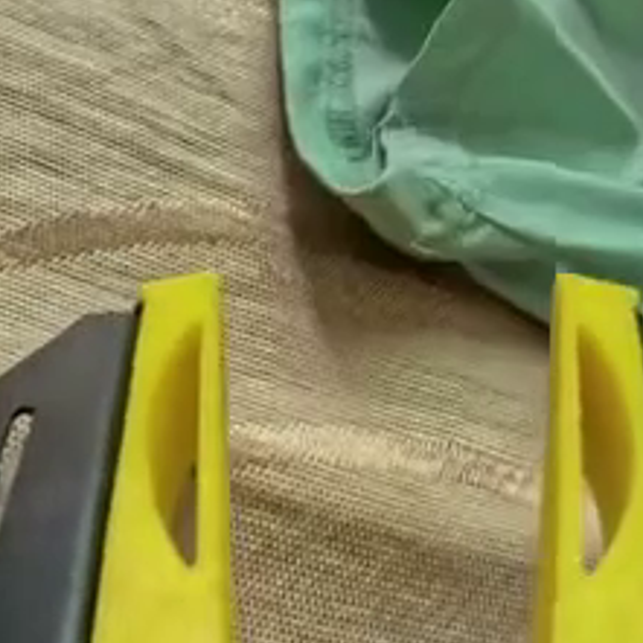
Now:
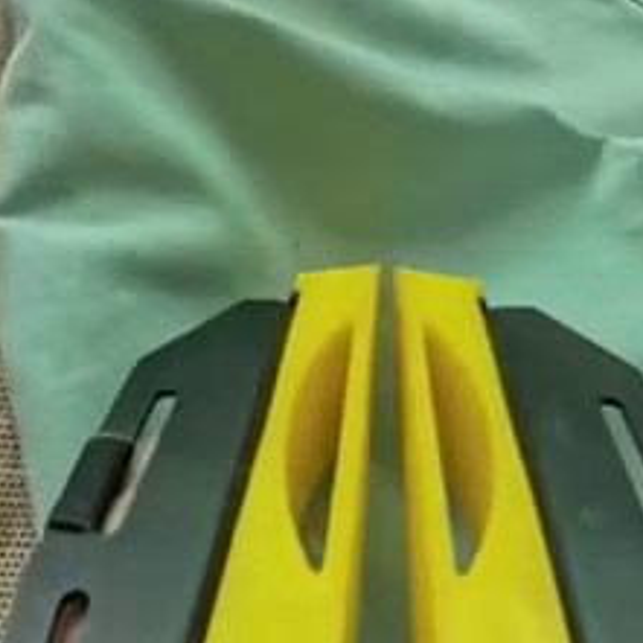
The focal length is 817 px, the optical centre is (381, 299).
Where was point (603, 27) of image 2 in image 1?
out of view
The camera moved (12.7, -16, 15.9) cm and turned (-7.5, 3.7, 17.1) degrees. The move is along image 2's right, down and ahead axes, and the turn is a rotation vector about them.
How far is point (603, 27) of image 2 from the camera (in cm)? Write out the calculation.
Same point in image 1: out of view, so can't triangulate
Estimated depth ≈ 24.9 cm
